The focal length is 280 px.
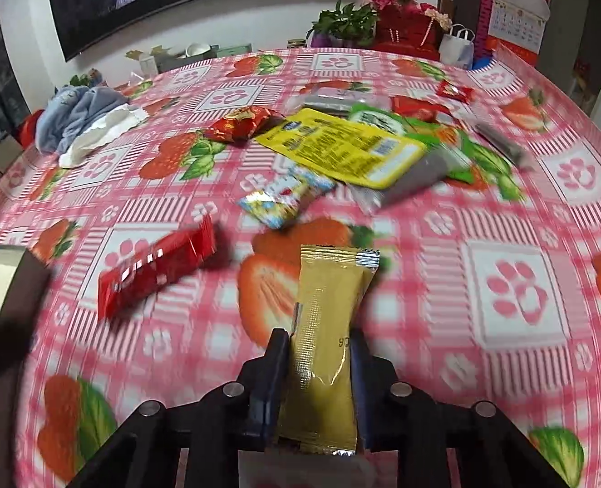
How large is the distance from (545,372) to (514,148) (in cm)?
19.7

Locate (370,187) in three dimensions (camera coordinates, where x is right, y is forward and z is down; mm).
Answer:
(43, 168, -36)

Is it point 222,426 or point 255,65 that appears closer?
point 222,426

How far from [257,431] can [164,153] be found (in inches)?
9.95

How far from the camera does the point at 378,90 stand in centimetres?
28.7

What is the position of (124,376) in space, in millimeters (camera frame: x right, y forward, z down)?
(-98, 118, 69)

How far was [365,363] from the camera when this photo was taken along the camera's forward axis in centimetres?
8.9

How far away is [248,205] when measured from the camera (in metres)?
0.169

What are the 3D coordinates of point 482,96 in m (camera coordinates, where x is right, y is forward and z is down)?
(0.242, 0.285, -0.209)

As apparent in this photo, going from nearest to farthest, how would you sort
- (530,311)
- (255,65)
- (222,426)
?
(222,426) < (530,311) < (255,65)

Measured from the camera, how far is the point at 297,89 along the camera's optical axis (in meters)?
0.300

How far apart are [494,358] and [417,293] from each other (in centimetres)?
5.5

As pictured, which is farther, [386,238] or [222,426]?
[386,238]

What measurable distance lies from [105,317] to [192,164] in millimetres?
141

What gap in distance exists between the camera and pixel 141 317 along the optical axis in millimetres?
139

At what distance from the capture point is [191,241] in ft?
0.470

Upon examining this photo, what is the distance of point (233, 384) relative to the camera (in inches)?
3.05

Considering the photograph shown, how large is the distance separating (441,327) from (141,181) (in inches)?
9.86

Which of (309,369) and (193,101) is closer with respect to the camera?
(309,369)

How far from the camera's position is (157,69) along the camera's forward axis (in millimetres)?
1225

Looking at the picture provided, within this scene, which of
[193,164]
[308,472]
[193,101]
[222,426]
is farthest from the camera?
[193,101]

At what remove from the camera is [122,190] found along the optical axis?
0.697ft
